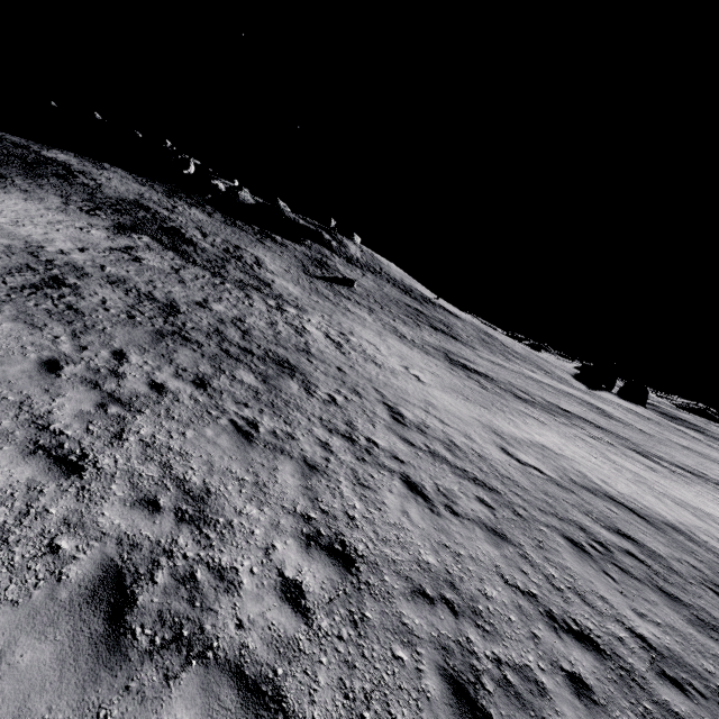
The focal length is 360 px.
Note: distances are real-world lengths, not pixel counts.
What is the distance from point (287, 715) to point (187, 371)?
26.3 feet

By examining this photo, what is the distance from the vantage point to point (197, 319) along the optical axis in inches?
571

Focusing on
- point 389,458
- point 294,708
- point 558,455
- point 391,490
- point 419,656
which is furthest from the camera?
point 558,455

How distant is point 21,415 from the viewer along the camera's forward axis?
18.7ft

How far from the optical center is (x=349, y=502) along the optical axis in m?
6.74

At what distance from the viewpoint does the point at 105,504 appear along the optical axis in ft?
15.4

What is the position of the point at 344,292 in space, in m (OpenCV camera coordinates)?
(-1.70, -7.50, 40.31)

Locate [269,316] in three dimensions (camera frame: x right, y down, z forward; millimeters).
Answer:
(-4909, -2348, 19516)

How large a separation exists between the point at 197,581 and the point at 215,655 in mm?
863

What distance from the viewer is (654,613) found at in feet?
23.1

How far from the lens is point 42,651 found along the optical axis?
3.11m

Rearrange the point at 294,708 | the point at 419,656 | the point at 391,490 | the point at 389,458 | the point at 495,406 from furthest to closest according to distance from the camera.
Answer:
1. the point at 495,406
2. the point at 389,458
3. the point at 391,490
4. the point at 419,656
5. the point at 294,708

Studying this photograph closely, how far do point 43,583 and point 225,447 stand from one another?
11.3ft

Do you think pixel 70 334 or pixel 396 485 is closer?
pixel 396 485

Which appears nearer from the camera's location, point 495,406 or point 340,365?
point 340,365

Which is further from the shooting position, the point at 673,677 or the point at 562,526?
the point at 562,526

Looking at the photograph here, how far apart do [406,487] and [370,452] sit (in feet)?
4.49

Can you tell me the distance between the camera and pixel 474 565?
6363 mm

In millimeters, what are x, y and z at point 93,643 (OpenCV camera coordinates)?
(-2434, 2598, 3293)

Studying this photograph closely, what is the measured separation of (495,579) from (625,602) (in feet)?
10.1

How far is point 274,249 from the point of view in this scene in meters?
44.2

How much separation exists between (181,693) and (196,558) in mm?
1442

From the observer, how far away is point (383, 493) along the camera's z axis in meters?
7.49
